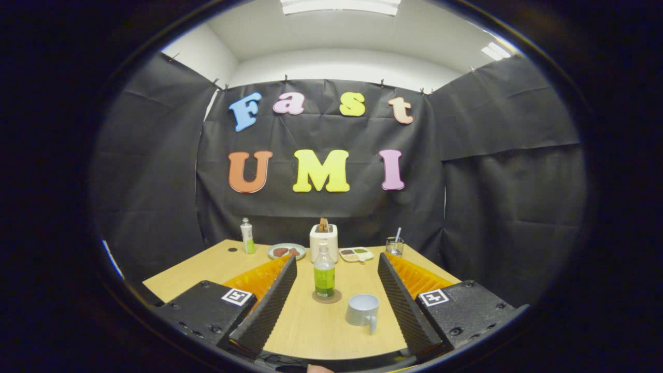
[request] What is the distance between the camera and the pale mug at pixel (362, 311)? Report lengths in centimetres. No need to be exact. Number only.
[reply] 25
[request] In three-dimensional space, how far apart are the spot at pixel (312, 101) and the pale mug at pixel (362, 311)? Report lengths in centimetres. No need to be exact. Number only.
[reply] 132
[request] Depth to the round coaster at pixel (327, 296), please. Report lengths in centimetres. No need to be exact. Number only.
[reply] 41
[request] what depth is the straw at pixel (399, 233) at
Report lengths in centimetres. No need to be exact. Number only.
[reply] 79
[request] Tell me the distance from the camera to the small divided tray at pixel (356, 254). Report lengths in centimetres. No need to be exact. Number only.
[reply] 78
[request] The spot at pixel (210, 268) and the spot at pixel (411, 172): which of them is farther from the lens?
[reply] spot at pixel (411, 172)
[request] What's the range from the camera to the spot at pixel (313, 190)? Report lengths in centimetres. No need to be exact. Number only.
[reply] 100
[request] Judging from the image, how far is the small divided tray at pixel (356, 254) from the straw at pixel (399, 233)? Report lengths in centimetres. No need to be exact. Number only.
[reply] 25
